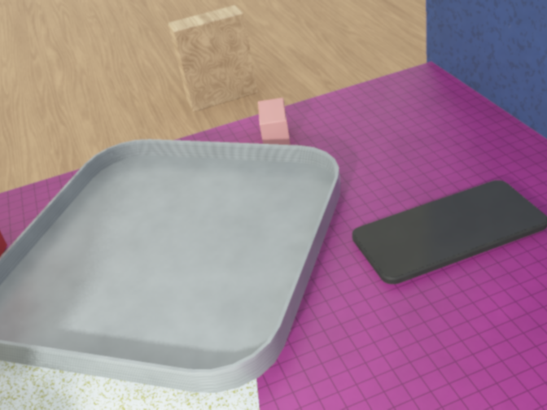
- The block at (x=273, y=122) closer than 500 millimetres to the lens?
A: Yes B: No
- B
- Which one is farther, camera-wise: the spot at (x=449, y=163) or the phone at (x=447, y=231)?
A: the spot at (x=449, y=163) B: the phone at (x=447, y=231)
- A
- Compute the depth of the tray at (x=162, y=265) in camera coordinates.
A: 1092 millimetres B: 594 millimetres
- B
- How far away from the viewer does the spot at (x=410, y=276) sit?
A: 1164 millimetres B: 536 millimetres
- B
